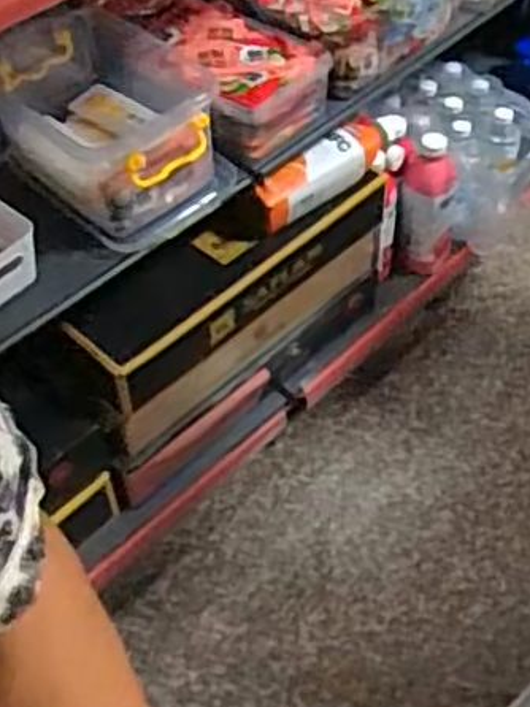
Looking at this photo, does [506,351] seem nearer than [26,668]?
No

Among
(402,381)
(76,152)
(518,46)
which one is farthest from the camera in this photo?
(518,46)

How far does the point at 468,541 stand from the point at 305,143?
2.108 ft

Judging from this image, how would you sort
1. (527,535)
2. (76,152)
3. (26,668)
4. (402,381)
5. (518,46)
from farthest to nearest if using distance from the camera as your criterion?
(518,46) → (402,381) → (527,535) → (76,152) → (26,668)

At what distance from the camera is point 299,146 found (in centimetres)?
123.6

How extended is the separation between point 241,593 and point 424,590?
259 mm

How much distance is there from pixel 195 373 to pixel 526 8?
1090 millimetres

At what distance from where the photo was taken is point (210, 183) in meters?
1.122

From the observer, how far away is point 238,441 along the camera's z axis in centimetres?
141.6

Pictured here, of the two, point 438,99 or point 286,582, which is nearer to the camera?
point 286,582

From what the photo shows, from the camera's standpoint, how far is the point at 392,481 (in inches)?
60.65

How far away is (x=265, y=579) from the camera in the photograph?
145.0 centimetres

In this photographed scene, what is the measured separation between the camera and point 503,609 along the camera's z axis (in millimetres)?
1408

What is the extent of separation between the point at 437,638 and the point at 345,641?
12.5 cm

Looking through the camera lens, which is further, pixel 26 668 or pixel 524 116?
pixel 524 116

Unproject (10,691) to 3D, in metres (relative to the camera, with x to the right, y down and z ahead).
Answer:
(-0.094, 0.123, 0.369)

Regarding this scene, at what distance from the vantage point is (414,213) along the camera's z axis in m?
1.517

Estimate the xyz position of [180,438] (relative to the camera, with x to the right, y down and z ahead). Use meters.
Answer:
(-0.114, 0.110, 1.313)

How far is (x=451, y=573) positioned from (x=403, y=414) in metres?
0.267

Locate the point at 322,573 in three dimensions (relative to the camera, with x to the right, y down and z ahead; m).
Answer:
(0.082, 0.313, 1.453)

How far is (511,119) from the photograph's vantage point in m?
1.580

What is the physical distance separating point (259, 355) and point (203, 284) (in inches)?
6.04

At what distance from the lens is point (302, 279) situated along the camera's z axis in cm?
133.5
